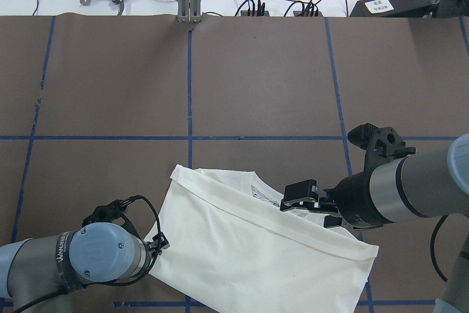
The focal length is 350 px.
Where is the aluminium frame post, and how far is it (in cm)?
(188, 11), 98.9 cm
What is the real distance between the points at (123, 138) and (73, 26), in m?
0.396
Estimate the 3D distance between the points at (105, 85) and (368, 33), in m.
0.774
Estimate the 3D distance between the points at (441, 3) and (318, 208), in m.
1.070
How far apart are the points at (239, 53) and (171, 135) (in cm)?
31.8
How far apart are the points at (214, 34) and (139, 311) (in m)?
0.777
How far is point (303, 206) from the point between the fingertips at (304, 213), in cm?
6.9
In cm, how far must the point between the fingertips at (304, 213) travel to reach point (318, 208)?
8.3
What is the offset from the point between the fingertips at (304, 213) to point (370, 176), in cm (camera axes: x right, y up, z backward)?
3.4, 6.3, 16.5
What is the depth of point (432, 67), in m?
0.982
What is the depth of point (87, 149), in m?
0.888
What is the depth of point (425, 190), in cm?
37.1
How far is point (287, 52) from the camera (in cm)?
99.9
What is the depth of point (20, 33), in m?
1.019
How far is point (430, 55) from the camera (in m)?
0.991
